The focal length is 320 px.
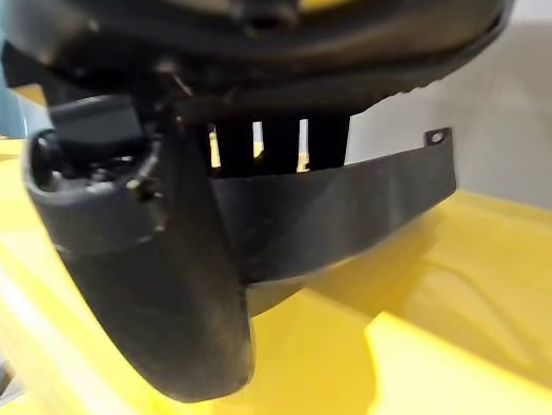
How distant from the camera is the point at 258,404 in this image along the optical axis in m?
0.098

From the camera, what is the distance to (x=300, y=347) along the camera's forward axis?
11.5 cm

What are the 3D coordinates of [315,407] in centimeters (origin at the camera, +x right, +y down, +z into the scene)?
(1.2, 6.0, 9.9)

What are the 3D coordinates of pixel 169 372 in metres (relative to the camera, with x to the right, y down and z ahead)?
(-0.025, 0.038, 0.073)

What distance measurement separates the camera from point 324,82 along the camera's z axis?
6.5 centimetres

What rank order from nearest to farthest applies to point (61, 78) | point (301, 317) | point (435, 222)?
point (61, 78), point (301, 317), point (435, 222)

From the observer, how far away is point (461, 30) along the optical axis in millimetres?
60

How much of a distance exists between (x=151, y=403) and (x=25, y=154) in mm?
88

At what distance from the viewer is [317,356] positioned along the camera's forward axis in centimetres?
11.2

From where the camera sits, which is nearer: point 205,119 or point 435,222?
point 205,119

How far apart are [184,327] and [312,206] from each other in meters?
0.050

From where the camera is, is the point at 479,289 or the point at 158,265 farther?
the point at 479,289

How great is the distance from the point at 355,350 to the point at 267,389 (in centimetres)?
3.5

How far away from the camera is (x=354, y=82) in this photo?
6.6cm

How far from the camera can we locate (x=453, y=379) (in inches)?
5.20

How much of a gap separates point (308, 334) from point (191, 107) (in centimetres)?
9.2

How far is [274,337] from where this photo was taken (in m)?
0.118

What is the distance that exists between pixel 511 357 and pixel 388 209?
0.091 metres

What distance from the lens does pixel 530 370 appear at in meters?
0.144

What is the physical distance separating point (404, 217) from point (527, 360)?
0.083 m

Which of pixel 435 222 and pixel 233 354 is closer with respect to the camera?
pixel 233 354

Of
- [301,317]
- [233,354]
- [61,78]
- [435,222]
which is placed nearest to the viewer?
[61,78]

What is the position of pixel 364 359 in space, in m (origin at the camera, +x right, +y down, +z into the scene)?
(0.030, 0.053, 0.114)
